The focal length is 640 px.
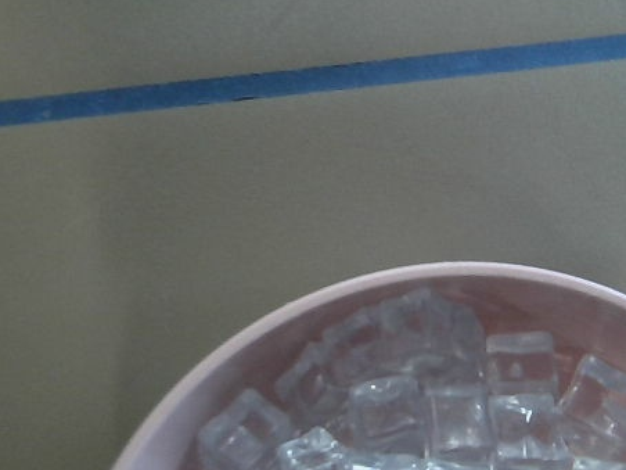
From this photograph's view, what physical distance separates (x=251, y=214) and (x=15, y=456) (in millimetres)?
132

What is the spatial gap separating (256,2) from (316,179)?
76 millimetres

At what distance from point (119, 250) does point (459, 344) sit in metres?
0.140

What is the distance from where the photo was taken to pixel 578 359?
0.206 m

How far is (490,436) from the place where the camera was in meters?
0.200

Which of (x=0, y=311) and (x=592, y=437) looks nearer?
(x=592, y=437)

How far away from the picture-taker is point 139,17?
26.2cm

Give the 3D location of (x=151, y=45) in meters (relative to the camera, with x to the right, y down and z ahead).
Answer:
(-0.064, -0.076, 0.261)

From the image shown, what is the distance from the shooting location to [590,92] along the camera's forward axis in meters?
0.259

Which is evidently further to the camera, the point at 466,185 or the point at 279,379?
the point at 466,185

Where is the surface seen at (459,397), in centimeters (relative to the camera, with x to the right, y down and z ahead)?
(4.7, 5.2, 20.2)

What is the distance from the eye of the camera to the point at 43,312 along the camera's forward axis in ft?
0.854

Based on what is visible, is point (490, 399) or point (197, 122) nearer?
point (490, 399)

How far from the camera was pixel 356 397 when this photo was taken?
0.207 meters

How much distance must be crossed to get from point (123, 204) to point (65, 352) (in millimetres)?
63

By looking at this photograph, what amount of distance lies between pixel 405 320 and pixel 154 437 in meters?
0.077

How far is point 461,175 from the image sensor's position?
25.9 cm

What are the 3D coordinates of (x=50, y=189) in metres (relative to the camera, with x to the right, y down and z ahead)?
(-0.104, -0.018, 0.261)

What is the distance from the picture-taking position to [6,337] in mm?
260

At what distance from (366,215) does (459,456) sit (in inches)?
3.98

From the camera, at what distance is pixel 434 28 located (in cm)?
26.0
